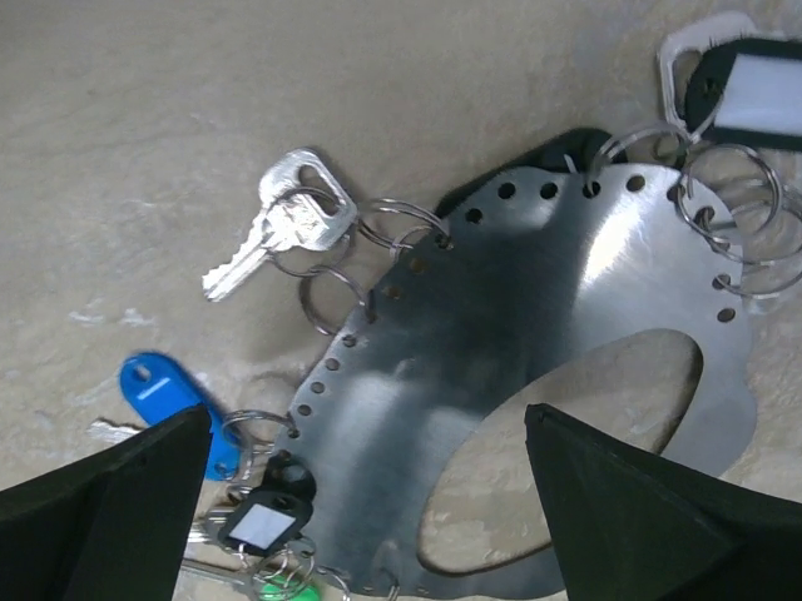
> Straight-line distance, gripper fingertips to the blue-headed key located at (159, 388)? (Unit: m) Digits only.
0.071
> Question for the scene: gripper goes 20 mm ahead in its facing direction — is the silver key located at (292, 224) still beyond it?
Yep.
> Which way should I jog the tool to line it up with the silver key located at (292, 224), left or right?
left
